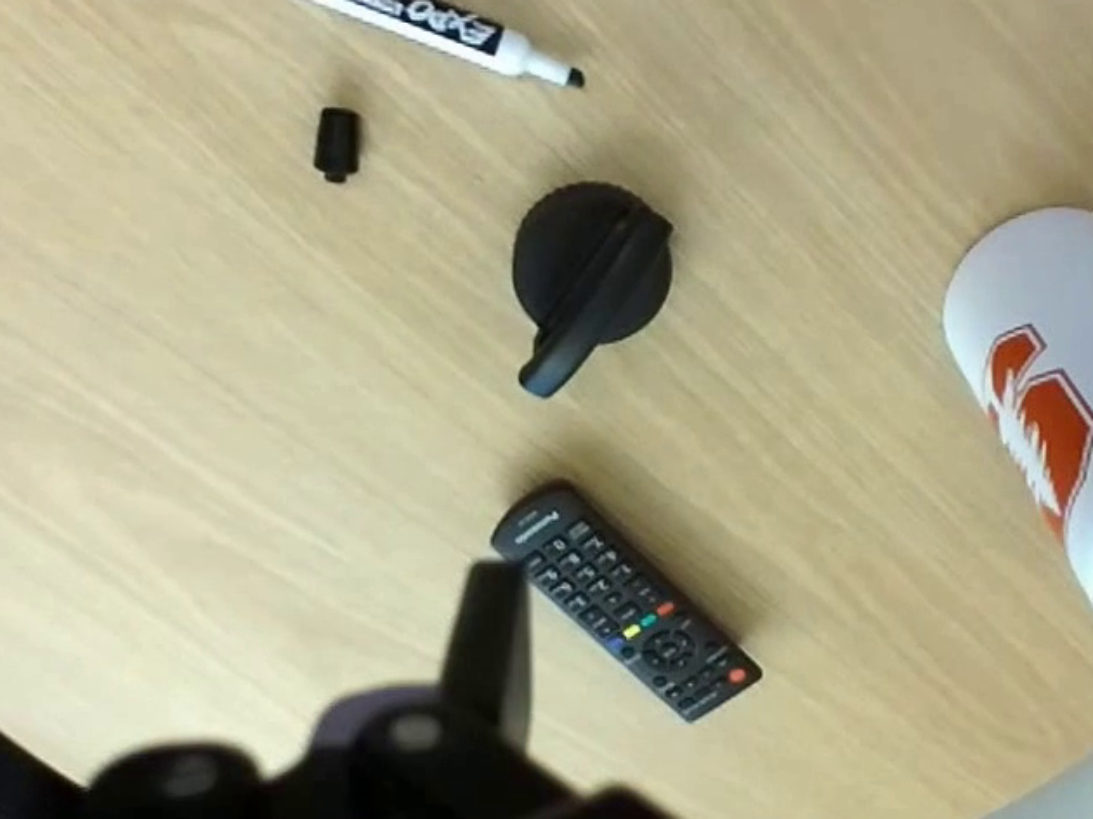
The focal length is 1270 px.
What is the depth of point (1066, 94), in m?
0.525
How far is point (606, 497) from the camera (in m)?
0.618
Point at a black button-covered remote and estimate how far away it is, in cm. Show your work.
Location: (554, 537)
Opposite edges: (593, 638), (655, 573)
Apparent size = √((655 − 593)² + (638 − 573)²) = 90 px
Actual size ≈ 4.6 cm
Depth = focal length × actual size ÷ apparent size = 1270 × 4.6 ÷ 90 = 64.9 cm
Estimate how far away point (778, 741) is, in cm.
70.7
